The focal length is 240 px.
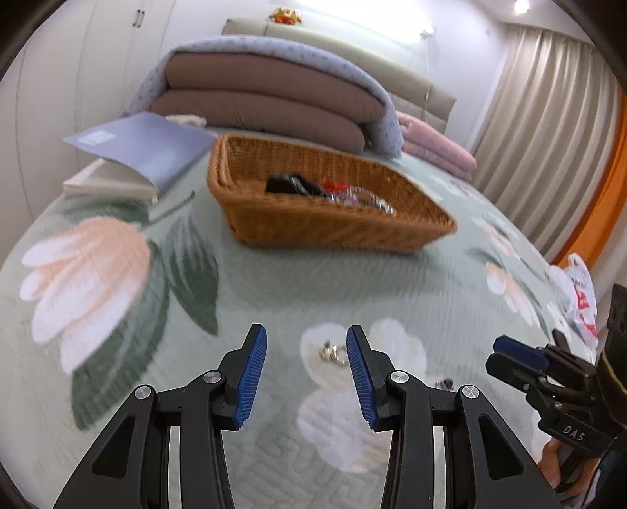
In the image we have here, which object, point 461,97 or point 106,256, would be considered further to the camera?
point 461,97

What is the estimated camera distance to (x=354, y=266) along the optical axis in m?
0.243

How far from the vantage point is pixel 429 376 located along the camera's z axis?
168 mm

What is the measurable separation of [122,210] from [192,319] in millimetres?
169

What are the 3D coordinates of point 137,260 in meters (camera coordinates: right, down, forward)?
(-0.143, -0.006, 0.166)

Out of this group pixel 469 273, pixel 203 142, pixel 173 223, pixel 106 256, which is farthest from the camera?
pixel 203 142

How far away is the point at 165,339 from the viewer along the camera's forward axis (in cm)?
13.2

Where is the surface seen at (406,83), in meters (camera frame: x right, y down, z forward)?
(0.738, -1.394, 1.318)

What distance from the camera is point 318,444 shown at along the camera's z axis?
113 millimetres

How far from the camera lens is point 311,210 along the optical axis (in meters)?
0.174

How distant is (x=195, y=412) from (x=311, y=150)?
336mm

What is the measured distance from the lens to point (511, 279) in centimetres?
37.4

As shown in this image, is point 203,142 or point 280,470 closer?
point 280,470

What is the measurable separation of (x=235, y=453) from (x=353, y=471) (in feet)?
0.225

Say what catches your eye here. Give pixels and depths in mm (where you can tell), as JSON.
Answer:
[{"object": "wicker basket", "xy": [314, 196]}, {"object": "plastic bag", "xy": [580, 298]}, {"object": "box", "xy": [137, 145], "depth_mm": 237}]

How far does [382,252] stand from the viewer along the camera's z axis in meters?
0.276

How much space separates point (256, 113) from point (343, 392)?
2.028ft

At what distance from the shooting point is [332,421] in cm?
12.6
